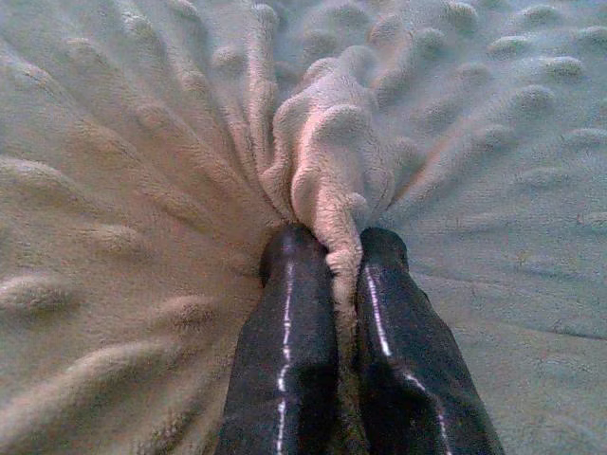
distance from camera to the pillow @ (328, 180) (mm): 82
distance the surface at (323, 175) to the surface at (579, 198) (mm): 75
farther one between the surface at (195, 125) and the surface at (331, 14): surface at (331, 14)
the surface at (545, 248) camera range (mm): 100
